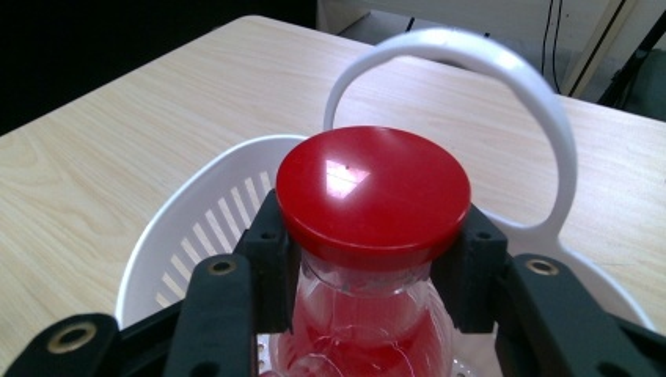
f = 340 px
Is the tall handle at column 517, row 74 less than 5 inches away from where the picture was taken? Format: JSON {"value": true}
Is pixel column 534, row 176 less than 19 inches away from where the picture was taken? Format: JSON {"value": true}
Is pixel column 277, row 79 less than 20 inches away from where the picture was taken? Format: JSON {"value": true}
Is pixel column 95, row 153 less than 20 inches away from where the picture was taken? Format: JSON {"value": true}
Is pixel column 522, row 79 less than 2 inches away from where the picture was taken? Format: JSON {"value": false}
